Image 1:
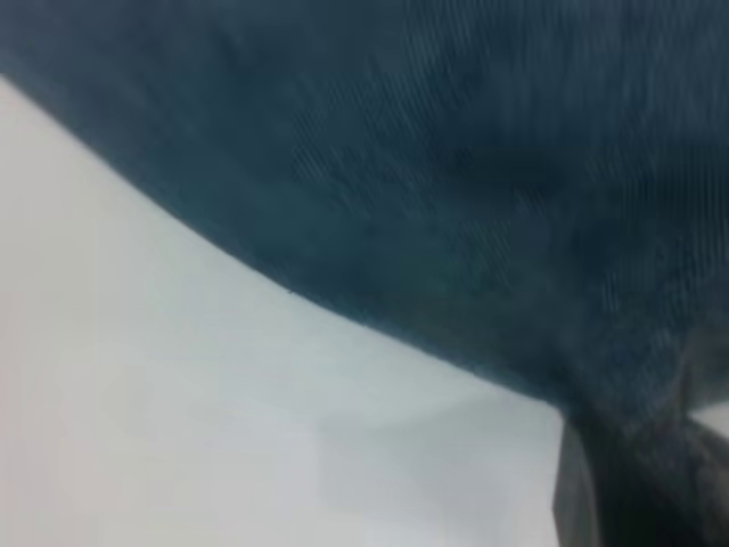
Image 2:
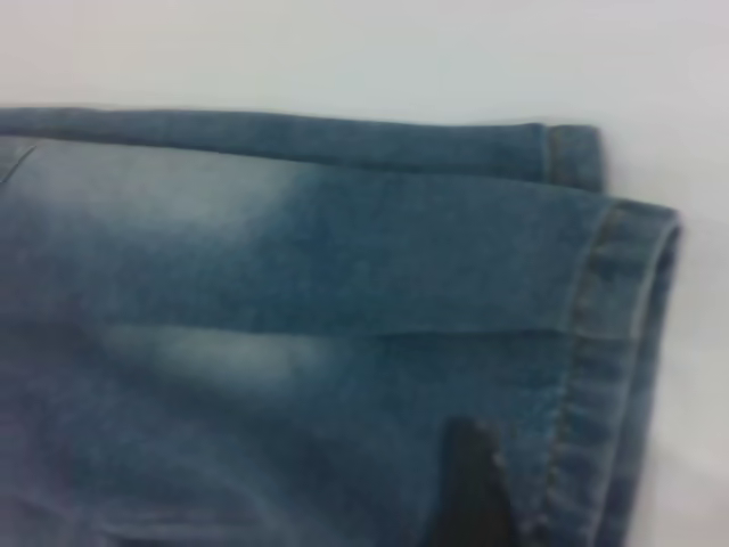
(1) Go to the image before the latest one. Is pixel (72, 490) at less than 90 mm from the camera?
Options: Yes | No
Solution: No
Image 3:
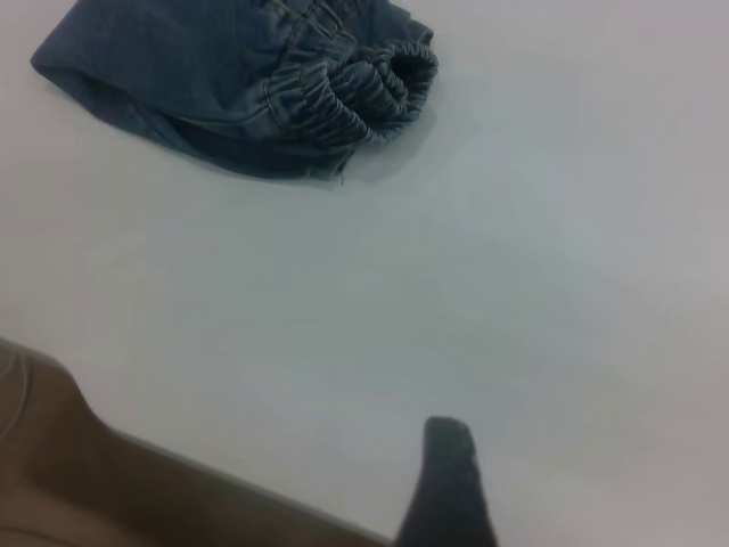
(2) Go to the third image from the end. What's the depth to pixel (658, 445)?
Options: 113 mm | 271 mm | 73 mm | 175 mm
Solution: 113 mm
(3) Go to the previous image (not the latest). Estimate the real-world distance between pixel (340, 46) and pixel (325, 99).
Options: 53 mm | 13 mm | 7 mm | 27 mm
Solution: 27 mm
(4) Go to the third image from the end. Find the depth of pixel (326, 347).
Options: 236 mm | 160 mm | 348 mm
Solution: 160 mm
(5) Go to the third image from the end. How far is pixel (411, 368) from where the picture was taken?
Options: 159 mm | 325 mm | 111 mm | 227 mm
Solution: 159 mm
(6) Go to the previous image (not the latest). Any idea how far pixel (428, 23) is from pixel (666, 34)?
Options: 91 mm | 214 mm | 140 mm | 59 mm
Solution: 91 mm
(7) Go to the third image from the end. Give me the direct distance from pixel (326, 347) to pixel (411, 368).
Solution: 20 mm
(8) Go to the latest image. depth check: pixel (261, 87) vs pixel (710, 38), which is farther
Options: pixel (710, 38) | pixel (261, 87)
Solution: pixel (710, 38)
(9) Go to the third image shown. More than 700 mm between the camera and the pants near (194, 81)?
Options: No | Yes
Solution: No
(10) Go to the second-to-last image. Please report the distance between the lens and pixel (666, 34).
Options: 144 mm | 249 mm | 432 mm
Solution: 249 mm
